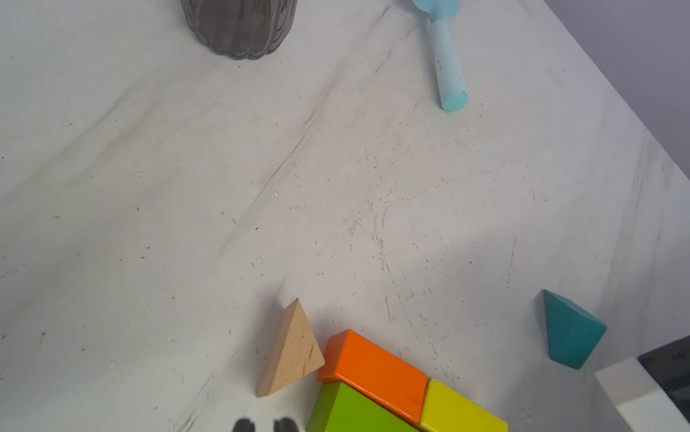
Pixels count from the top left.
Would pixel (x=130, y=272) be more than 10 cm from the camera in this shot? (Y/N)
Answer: Y
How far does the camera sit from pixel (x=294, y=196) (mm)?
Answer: 306 mm
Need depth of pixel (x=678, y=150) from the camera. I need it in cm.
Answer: 63.8 cm
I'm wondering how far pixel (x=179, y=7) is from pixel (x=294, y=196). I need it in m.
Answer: 0.200 m
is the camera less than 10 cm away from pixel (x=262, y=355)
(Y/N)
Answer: N
